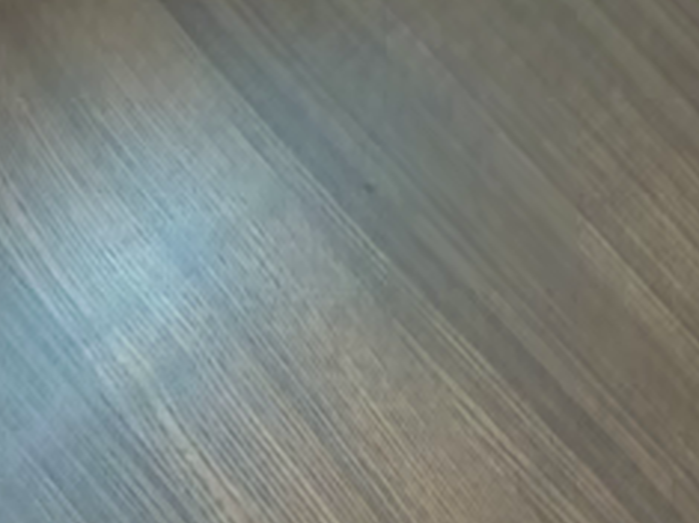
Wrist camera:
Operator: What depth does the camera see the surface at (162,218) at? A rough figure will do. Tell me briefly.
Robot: The distance from the camera to the surface at (162,218) is 39 cm.
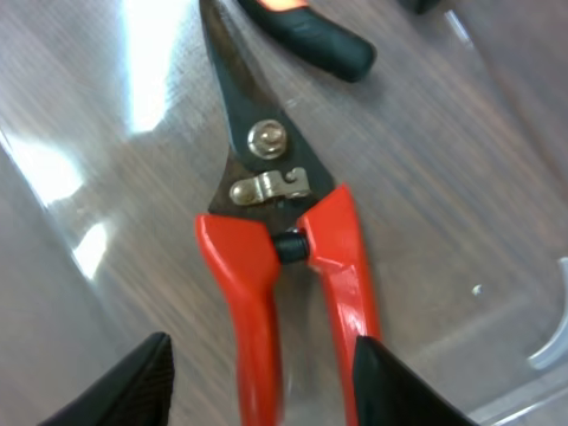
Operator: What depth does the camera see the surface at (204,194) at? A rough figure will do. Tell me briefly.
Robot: The distance from the camera to the surface at (204,194) is 14 cm.
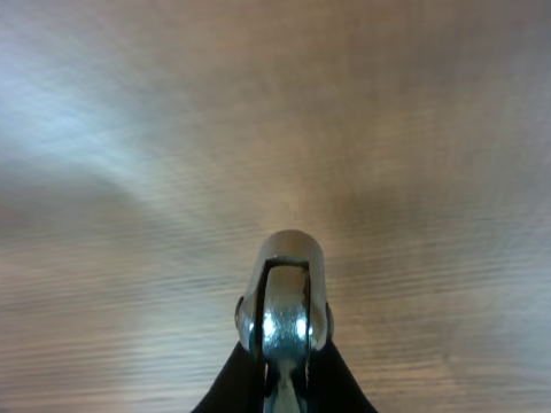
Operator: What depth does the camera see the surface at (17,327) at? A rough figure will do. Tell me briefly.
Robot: The distance from the camera to the surface at (17,327) is 15 cm.
